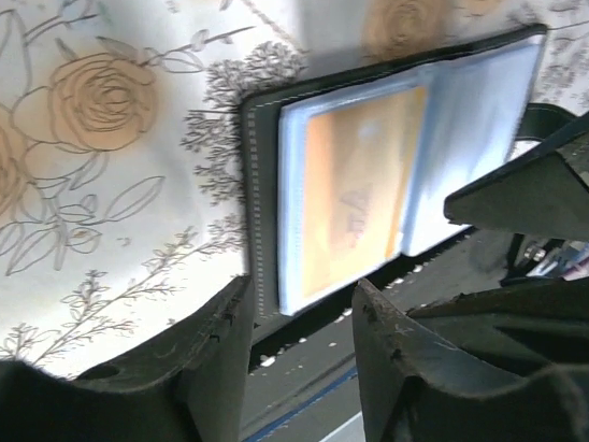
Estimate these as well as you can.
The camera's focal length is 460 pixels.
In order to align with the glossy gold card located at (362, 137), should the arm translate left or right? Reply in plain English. To line up with the glossy gold card located at (362, 137), the gripper must shift right.
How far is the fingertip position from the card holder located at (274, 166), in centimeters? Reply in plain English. The distance separating the card holder located at (274, 166) from the fingertips is 4.0 cm.
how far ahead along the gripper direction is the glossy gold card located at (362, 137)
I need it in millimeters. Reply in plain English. Ignoring sideways offset, the glossy gold card located at (362, 137) is ahead of the fingertips along the gripper's axis by 51 mm.
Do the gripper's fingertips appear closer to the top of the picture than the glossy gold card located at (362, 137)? No.
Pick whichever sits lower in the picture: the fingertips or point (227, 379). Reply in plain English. In the picture, point (227, 379) appears lower than the fingertips.
